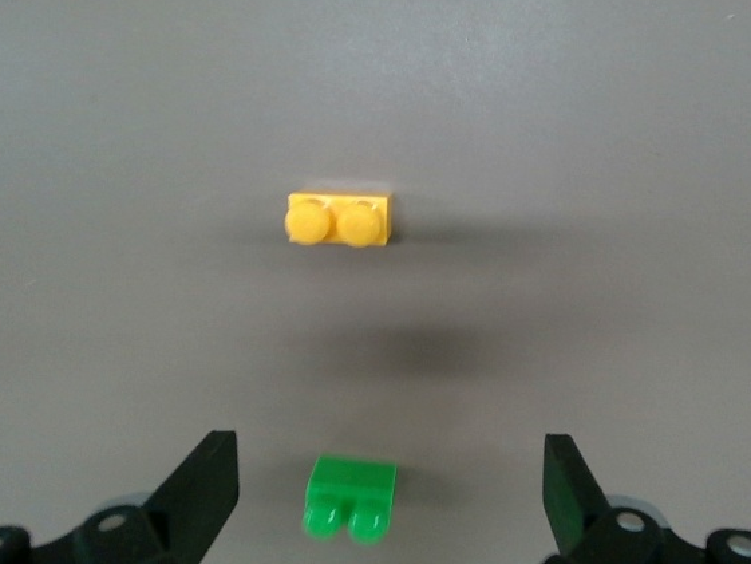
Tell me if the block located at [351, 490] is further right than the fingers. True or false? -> False
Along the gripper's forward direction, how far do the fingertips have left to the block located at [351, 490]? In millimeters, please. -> 199mm
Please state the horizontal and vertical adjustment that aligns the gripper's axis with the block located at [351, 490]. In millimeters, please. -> Left by 44mm; down by 132mm
